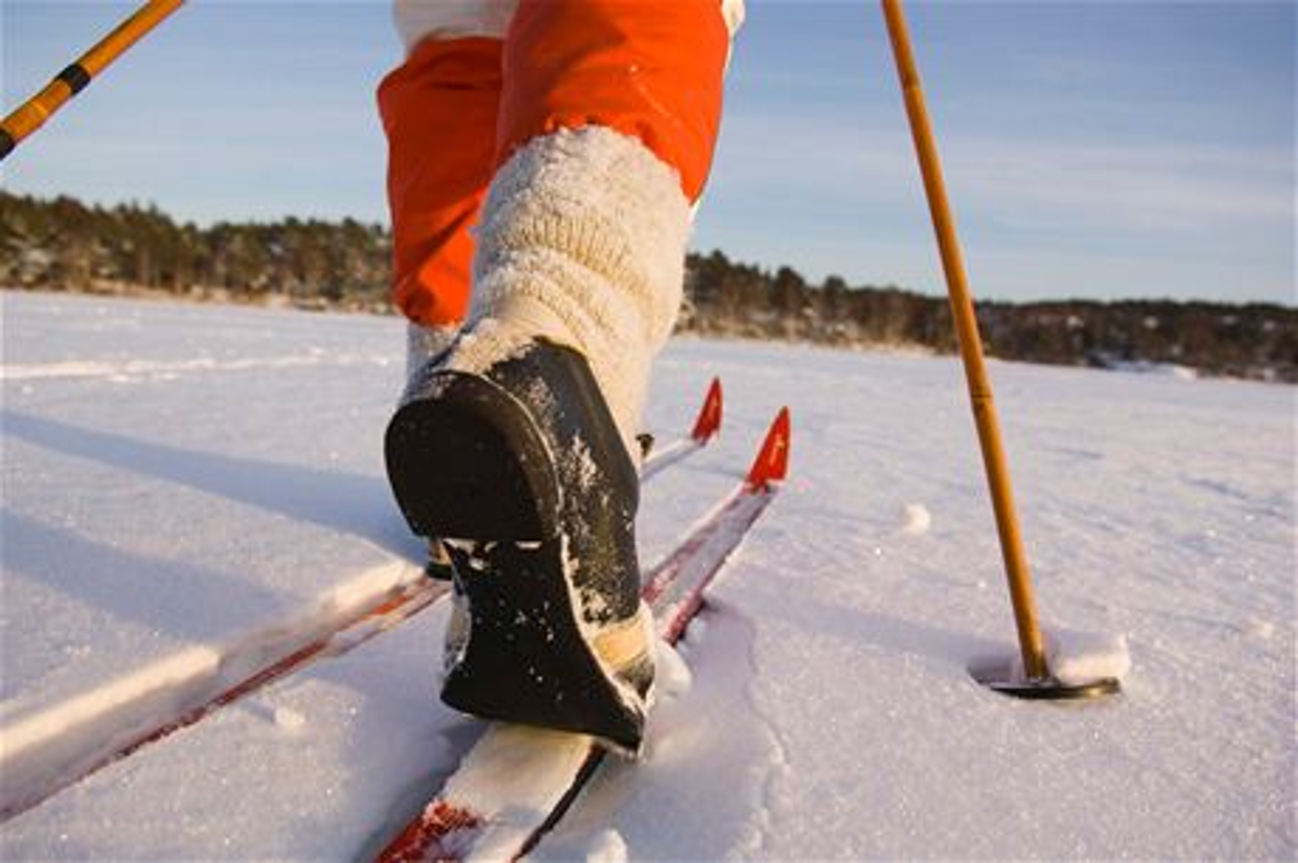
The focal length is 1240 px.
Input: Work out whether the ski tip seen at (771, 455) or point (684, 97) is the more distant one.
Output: I think the ski tip seen at (771, 455).
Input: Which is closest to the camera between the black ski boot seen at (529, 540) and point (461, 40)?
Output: I'd say the black ski boot seen at (529, 540).
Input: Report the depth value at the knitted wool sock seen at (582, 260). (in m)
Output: It's roughly 0.729 m from the lens.
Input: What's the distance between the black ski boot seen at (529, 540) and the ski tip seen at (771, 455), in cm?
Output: 133.2 cm or so.
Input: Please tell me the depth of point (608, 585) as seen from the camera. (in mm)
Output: 719 mm or so.
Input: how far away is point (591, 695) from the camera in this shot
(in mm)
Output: That's 734 mm.
